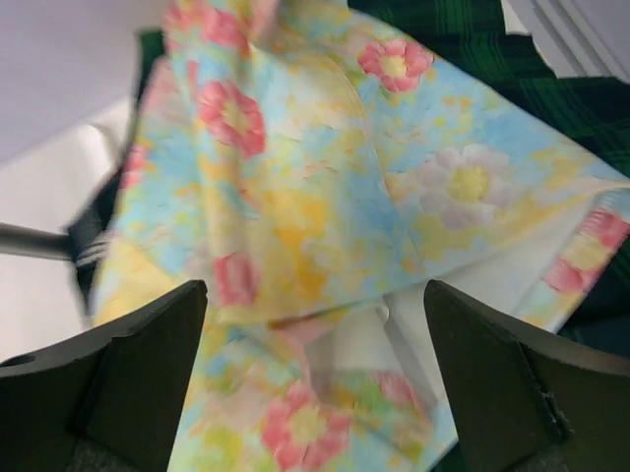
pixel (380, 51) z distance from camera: 10 inches.
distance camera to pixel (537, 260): 7 inches.
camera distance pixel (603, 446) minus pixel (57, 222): -17 inches.
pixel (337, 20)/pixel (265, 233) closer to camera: Pixel (265, 233).
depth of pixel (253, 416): 8 inches.
